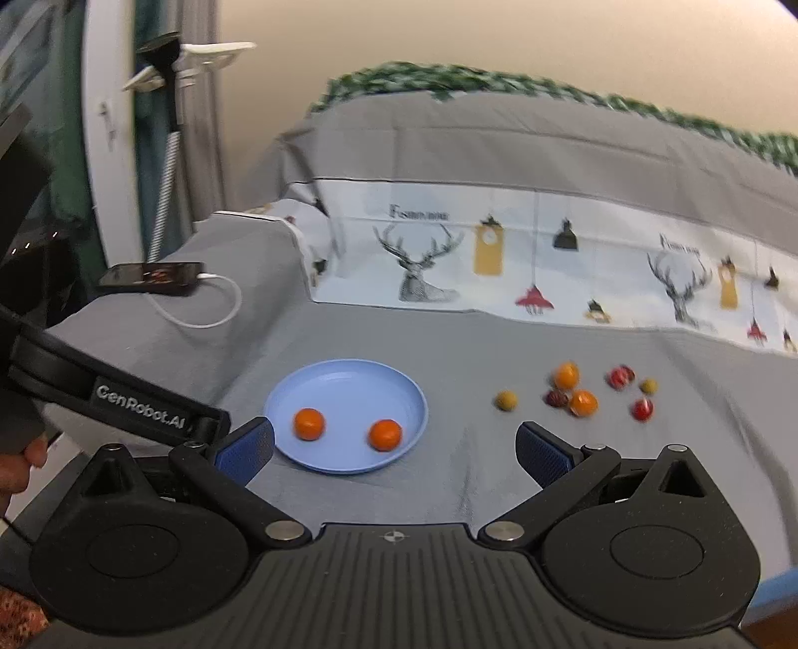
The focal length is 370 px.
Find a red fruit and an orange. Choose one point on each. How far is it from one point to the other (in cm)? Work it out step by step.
Red fruit: at (644, 406), depth ≈ 43.5 cm
Orange: at (386, 433), depth ≈ 41.0 cm
Gap across the image ≈ 35.9 cm
Depth gap = 43.5 − 41.0 = 2.5 cm
Total distance = √(gap across the image² + depth gap²) = √(35.9² + 2.5²) = 36.0 cm
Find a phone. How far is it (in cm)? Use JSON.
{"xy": [175, 278], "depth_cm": 43.4}
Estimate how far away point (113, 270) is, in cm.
43.2
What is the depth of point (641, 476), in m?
0.075
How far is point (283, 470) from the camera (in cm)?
38.7
